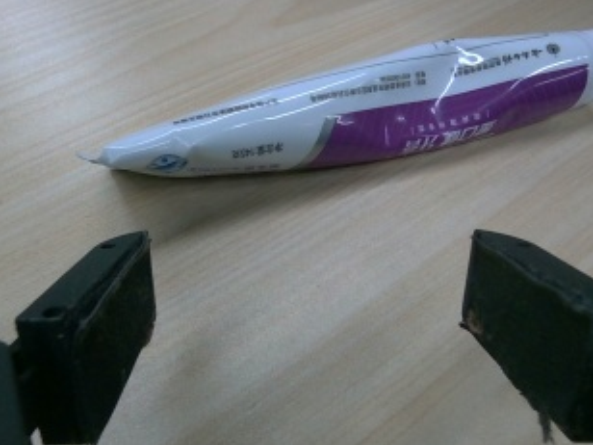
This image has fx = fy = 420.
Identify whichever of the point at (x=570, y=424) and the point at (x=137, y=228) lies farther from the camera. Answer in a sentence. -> The point at (x=137, y=228) is further.
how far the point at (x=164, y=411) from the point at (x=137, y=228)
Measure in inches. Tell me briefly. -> 2.4 in or so.
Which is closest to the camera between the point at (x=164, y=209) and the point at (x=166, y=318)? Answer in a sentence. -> Pretty sure it's the point at (x=166, y=318).
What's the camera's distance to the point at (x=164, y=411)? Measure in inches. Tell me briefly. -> 4.4 in or so.
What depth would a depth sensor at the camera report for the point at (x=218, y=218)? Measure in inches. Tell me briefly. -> Roughly 5.7 in.
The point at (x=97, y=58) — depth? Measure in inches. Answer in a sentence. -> Its depth is about 7.3 in.
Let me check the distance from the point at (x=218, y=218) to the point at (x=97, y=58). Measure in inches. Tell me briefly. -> 4.1 in or so.
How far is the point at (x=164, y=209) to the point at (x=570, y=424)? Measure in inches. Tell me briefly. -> About 4.9 in.
